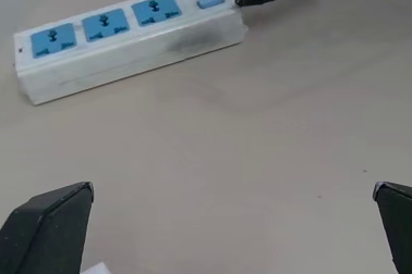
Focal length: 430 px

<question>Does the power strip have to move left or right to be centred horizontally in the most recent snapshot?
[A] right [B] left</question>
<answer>[A] right</answer>
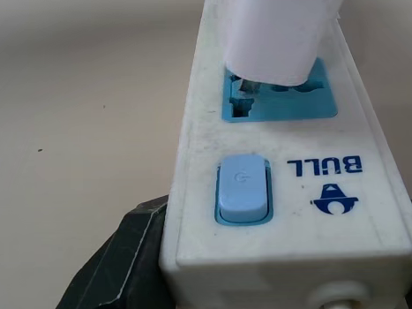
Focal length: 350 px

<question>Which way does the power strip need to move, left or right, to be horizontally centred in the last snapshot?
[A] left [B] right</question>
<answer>[A] left</answer>
